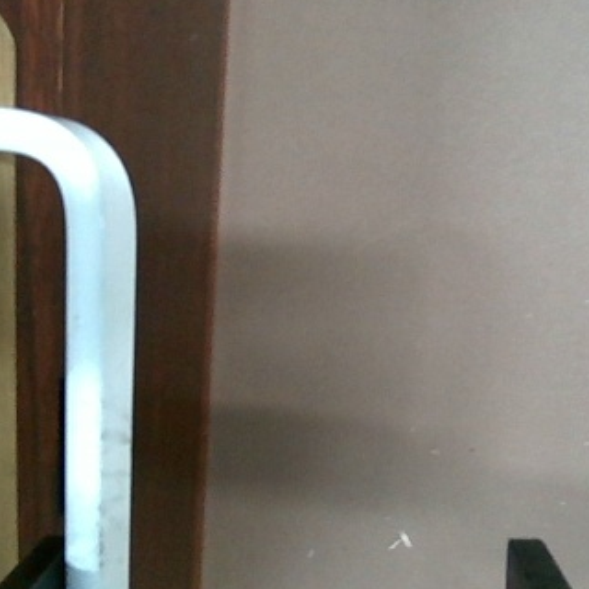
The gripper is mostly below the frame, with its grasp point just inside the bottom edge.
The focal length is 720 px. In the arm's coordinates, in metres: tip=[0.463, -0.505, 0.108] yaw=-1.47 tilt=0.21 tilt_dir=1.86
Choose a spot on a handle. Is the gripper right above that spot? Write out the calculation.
Handle: at (87, 170)
Where the gripper would land: (377, 427)
Gap right in the image ≈ -0.027 m
Gap up in the image ≈ 0.091 m
Image right, in the arm's axes = (cos(yaw), sin(yaw)) = (cos(-1.47), sin(-1.47)) = (0.101, -0.995)
Image up, in the arm's axes = (-sin(yaw), cos(yaw)) = (0.995, 0.101)
Move = gap right · image right + gap up · image up = -0.027 · (0.101, -0.995) + 0.091 · (0.995, 0.101) = (0.088, 0.036) m
New position = tip + move = (0.463, -0.505) + (0.088, 0.036) = (0.551, -0.469) m
Distance to move = √(0.088² + 0.036²) = 0.095 m
Lined up (within 0.02 m)? 0.095 ≥ 0.02, so no
